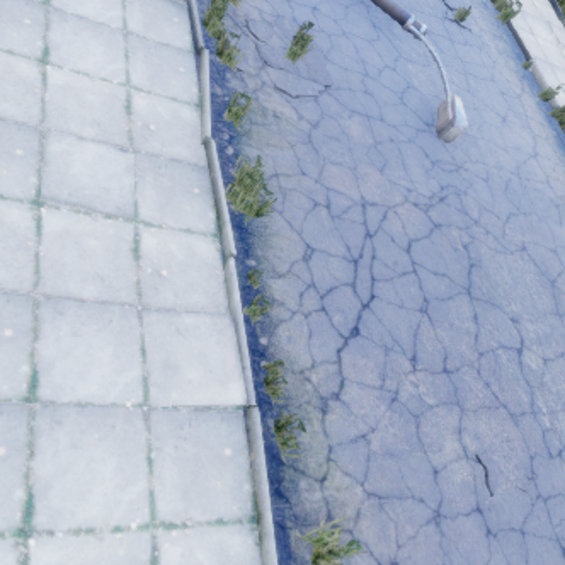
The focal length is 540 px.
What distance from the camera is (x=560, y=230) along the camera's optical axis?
35.4 feet

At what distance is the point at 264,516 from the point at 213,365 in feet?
4.69

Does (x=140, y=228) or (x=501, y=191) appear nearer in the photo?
(x=140, y=228)

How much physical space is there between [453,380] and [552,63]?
36.3 feet

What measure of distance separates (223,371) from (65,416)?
159cm

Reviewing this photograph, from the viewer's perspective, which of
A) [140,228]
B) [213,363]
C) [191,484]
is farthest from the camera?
[140,228]

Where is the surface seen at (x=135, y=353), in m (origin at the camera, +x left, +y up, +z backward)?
(1.39, -0.66, -4.87)

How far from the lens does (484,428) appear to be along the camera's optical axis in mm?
7080

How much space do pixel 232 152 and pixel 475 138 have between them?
5.63m

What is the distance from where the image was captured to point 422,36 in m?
11.2

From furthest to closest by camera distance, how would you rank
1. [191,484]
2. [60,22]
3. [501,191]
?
[501,191] > [60,22] > [191,484]

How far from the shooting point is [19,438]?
12.9 ft

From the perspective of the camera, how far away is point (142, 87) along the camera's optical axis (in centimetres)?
663

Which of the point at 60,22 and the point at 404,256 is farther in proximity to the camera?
the point at 404,256

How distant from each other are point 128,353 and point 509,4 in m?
14.0

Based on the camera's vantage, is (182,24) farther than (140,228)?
Yes

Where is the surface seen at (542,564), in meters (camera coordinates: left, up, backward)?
(-2.77, -3.12, -6.51)

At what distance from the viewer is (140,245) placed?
216 inches

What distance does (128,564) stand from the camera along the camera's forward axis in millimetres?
3993

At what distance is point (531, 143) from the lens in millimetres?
11992

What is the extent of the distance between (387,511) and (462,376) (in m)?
2.31

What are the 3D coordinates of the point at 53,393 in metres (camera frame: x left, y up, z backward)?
(1.93, -0.94, -4.26)

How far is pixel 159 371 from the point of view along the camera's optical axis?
4.90 meters
